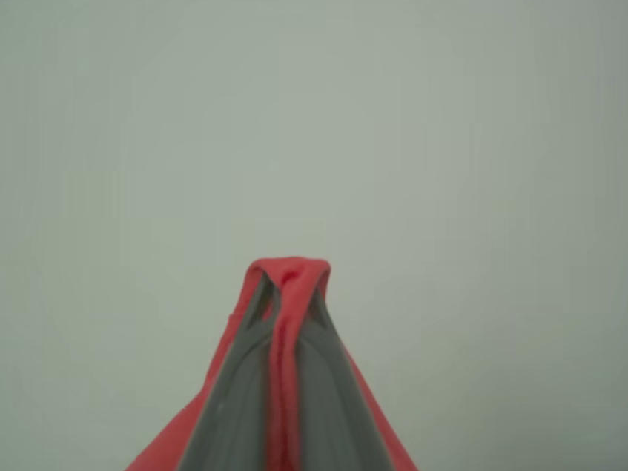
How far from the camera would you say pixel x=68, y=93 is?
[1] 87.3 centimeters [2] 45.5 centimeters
[2]
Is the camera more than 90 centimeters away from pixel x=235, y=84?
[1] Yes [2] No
[2]
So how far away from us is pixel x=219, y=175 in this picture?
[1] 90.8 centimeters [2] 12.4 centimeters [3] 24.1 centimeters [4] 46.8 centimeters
[4]
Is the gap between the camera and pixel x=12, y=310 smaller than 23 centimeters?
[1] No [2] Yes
[1]
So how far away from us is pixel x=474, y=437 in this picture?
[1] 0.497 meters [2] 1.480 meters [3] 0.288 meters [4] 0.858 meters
[1]
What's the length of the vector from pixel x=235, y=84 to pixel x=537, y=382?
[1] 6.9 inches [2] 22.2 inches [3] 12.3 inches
[2]
